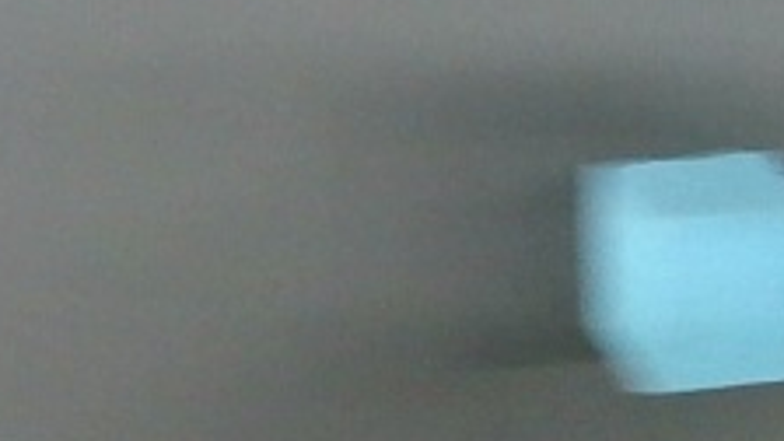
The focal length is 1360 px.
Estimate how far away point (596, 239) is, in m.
0.490
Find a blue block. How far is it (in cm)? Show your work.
Position in the image: (712, 267)
Edge pixels: (711, 156), (720, 387)
Apparent size = sqrt((720 - 711)^2 + (387 - 156)^2) = 231 px
Physical size ≈ 8.1 cm
Depth = focal length * physical size / apparent size = 1360 * 8.1 / 231 = 47.7 cm
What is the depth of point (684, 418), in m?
0.508
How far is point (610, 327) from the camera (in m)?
0.498
